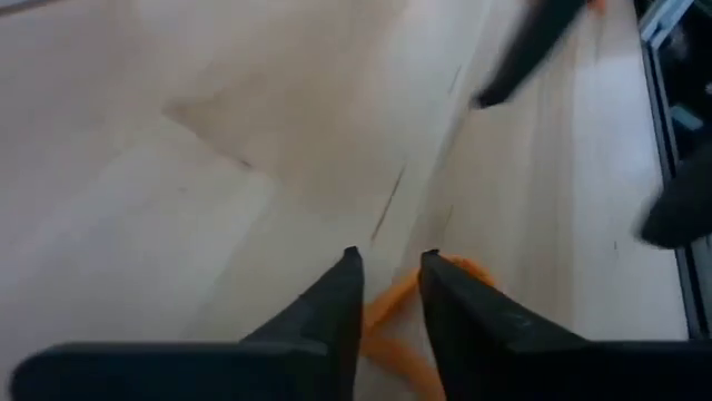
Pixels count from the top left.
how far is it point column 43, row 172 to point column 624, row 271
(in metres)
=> 0.213 m
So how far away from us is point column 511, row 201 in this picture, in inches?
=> 6.0 in
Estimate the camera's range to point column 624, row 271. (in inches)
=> 6.3 in
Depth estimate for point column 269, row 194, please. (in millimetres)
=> 110 mm
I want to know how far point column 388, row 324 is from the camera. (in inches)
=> 4.2 in
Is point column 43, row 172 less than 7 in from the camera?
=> Yes
